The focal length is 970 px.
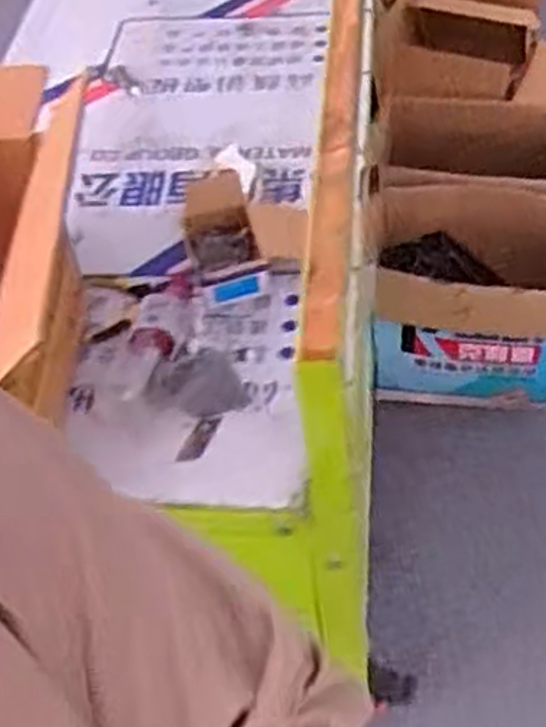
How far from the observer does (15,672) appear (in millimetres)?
239

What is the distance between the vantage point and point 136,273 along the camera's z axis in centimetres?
123.8

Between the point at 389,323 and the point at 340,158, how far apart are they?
77.7 centimetres

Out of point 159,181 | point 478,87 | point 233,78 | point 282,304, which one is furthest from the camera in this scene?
point 478,87

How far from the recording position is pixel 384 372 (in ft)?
5.716

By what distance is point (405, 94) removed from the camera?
6.272 ft

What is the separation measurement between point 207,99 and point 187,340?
0.458 m

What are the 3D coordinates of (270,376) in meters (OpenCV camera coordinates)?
(-0.002, 0.014, 1.093)

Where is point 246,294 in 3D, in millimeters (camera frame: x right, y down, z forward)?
(-32, -84, 1169)

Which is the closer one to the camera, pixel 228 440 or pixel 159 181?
pixel 228 440

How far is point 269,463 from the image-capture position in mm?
1027

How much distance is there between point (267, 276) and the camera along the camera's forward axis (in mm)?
1165

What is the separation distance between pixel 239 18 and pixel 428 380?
0.705 m

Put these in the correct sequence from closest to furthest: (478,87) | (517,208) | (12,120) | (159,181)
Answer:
(12,120)
(159,181)
(517,208)
(478,87)

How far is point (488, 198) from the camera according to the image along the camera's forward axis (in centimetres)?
166.3

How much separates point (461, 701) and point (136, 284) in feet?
2.812

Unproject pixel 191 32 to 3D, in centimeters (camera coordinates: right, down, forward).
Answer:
(-13.0, -53.1, 154.4)

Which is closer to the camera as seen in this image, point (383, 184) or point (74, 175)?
point (74, 175)

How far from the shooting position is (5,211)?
1.050 meters

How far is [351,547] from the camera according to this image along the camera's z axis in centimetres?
103.8

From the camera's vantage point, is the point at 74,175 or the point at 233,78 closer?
the point at 74,175

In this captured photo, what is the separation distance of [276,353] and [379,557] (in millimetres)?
667

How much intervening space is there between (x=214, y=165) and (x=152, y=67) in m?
0.289
